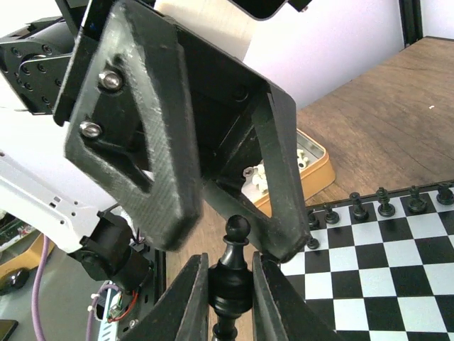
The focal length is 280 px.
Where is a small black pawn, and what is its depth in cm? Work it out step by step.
Position in the image: (331, 218)
Endpoints: (330, 205), (332, 224)
Size in pixels = √((332 - 330)² + (224 - 205)²) = 19 px
Real size ≈ 2.5 cm
Depth = focal length × real size / size in pixels = 280 × 2.5 / 19 = 36.8 cm
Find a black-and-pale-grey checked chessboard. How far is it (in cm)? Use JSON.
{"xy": [377, 280], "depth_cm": 30.0}
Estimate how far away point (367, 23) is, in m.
0.653
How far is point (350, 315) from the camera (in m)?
0.288
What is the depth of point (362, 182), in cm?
42.3
